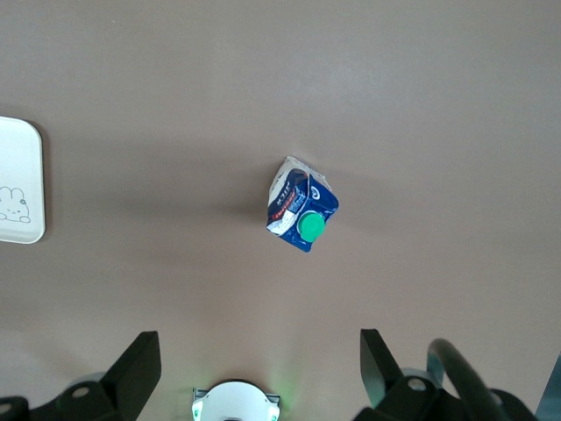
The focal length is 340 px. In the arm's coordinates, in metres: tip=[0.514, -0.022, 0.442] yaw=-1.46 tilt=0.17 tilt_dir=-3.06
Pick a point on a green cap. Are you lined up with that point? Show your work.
Green cap: at (310, 224)
Where the gripper would land: (274, 176)
Error right in the image ≈ 0.046 m
Error up in the image ≈ -0.025 m
Image right, in the arm's axes = (cos(yaw), sin(yaw)) = (cos(-1.46), sin(-1.46)) = (0.111, -0.994)
Image up, in the arm's axes = (-sin(yaw), cos(yaw)) = (0.994, 0.111)
Move = error right × image right + error up × image up = 0.046 × (0.111, -0.994) + (-0.025) × (0.994, 0.111) = (-0.020, -0.048) m
Goal = tip + move = (0.514, -0.022) + (-0.020, -0.048) = (0.494, -0.070) m
Distance to move = √((-0.020)² + (-0.048)²) = 0.052 m
Lined up (within 0.02 m)? 0.052 ≥ 0.02, so no
